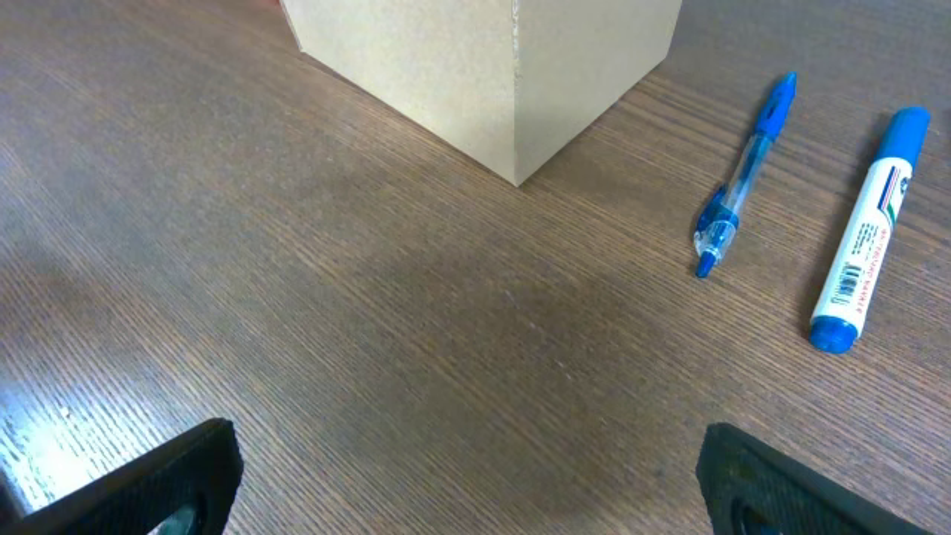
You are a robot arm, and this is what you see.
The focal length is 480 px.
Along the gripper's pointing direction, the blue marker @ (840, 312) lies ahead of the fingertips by 3.3 in.
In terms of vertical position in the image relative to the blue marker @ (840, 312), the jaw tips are further down.
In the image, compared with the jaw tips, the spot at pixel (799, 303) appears higher.
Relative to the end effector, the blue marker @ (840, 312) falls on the right.
